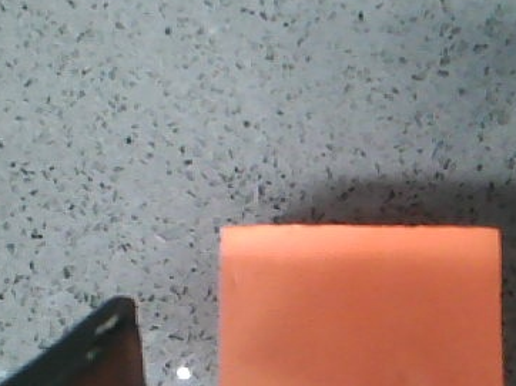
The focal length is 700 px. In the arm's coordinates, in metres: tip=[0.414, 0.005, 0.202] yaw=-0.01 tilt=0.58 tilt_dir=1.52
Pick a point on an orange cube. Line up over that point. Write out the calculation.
Orange cube: pixel (361, 366)
Where the gripper would land: (356, 339)
Error right in the image ~ 0.001 m
Error up in the image ~ -0.005 m
Image right, in the arm's axes = (cos(yaw), sin(yaw)) = (cos(-0.01), sin(-0.01)) = (1.000, -0.010)
Image up, in the arm's axes = (-sin(yaw), cos(yaw)) = (0.010, 1.000)
Move = error right * image right + error up * image up = 0.001 * (1.000, -0.010) + (-0.005) * (0.010, 1.000) = (0.001, -0.005) m
Goal = tip + move = (0.414, 0.005) + (0.001, -0.005) = (0.415, 0.000) m
Length of the move = sqrt(0.001**2 + (-0.005)**2) = 0.005 m
Lined up before moving (within 0.02 m)? 0.005 < 0.02, so yes
